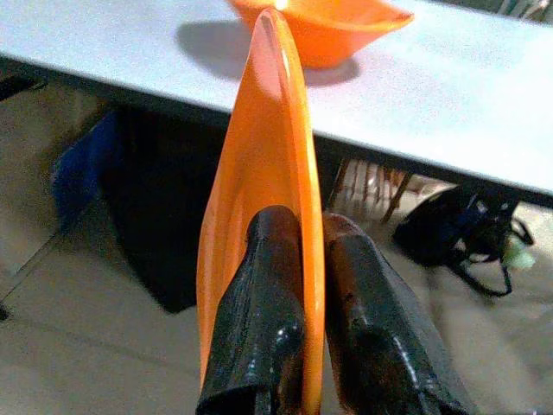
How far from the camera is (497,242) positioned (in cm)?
92.1

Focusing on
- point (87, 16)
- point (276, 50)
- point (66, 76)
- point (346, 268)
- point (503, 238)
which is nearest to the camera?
point (346, 268)

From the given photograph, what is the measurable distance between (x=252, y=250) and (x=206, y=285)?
0.162 meters

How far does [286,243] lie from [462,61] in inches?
19.00

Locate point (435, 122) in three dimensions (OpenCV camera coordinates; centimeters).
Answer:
(13.9, -7.4, 30.6)

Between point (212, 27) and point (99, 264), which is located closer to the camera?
point (212, 27)

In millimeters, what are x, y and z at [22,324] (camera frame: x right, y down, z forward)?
(-606, 282, 834)

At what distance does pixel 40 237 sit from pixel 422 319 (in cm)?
106.7

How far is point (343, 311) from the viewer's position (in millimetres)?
63

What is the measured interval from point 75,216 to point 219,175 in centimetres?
96.4

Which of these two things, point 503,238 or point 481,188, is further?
point 503,238

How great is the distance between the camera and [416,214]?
1.073 m

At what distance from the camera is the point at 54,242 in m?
0.972

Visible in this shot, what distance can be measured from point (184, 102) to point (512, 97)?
344 mm

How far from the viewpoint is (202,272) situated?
0.233 m

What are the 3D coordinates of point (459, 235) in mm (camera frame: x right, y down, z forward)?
(495, 79, 943)

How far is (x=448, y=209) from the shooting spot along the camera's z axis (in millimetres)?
971

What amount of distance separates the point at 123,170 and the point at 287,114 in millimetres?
937

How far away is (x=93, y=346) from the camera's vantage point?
81.4 centimetres

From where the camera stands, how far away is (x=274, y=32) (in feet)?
0.331

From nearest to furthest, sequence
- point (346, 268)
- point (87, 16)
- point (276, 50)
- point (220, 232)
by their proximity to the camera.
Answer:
point (346, 268) < point (276, 50) < point (220, 232) < point (87, 16)

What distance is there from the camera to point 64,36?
0.343m

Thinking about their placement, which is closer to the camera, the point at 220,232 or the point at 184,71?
the point at 220,232
